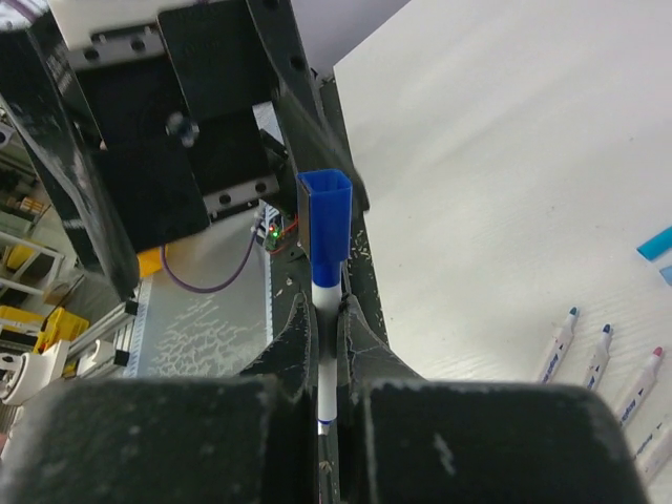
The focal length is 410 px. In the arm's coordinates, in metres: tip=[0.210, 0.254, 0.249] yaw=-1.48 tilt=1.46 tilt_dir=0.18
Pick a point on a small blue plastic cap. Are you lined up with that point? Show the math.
Small blue plastic cap: pixel (328, 186)
Going straight down, the gripper lands at: (527, 401)
Offset right in the image ≈ 0.032 m (measured in the arm's xy plane; from this camera angle, the point appears left of the landing spot)
Offset up in the image ≈ 0.009 m
Image right, in the arm's axes = (cos(yaw), sin(yaw)) = (cos(-1.48), sin(-1.48)) = (0.091, -0.996)
Image up, in the arm's axes = (-sin(yaw), cos(yaw)) = (0.996, 0.091)
Move = offset right × image right + offset up × image up = 0.032 × (0.091, -0.996) + 0.009 × (0.996, 0.091) = (0.012, -0.031) m
New position = tip + move = (0.210, 0.254) + (0.012, -0.031) = (0.222, 0.223) m
Length of the move = √(0.012² + (-0.031)²) = 0.033 m
Lined up (within 0.02 m)? 0.033 ≥ 0.02, so no
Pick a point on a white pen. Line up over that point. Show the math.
White pen: pixel (563, 336)
Going straight down, the gripper lands at: (527, 401)
Offset right in the image ≈ 0.038 m
Offset up in the image ≈ 0.042 m
Image right, in the arm's axes = (cos(yaw), sin(yaw)) = (cos(-1.48), sin(-1.48)) = (0.091, -0.996)
Image up, in the arm's axes = (-sin(yaw), cos(yaw)) = (0.996, 0.091)
Move = offset right × image right + offset up × image up = 0.038 × (0.091, -0.996) + 0.042 × (0.996, 0.091) = (0.045, -0.034) m
New position = tip + move = (0.210, 0.254) + (0.045, -0.034) = (0.255, 0.220) m
Length of the move = √(0.045² + (-0.034)²) = 0.056 m
Lined up to begin with (within 0.02 m)? 0.056 ≥ 0.02, so no
